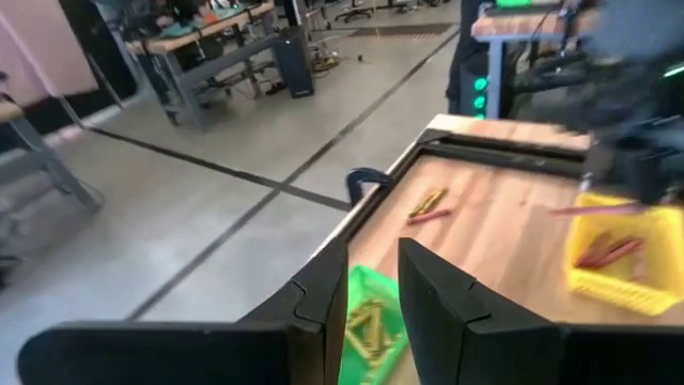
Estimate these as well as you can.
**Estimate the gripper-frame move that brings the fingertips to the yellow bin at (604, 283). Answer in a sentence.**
It's 292 mm to the right, 178 mm down and 244 mm forward.

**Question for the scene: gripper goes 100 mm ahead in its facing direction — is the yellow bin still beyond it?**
Yep.

